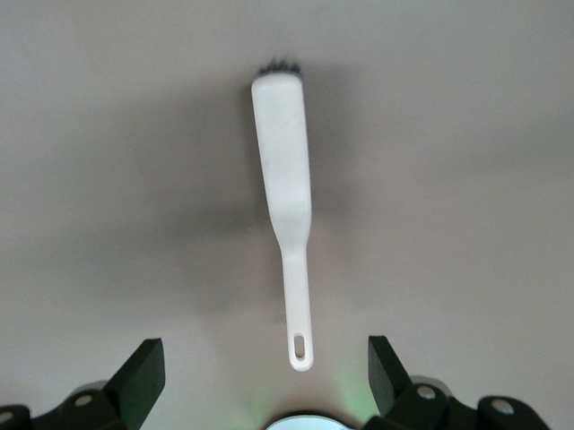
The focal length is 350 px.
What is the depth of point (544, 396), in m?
0.495
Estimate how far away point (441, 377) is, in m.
0.482
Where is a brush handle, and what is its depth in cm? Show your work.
Pixel: (300, 338)
Opposite edges: (286, 311), (309, 309)
Size in pixels = sqrt((309 - 286)**2 + (311 - 309)**2) = 23 px
Real size ~ 2.3 cm
Depth = focal length * real size / size in pixels = 350 * 2.3 / 23 = 35.0 cm
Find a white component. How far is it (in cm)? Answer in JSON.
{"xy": [275, 91], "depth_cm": 26.3}
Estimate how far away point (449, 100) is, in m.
0.304
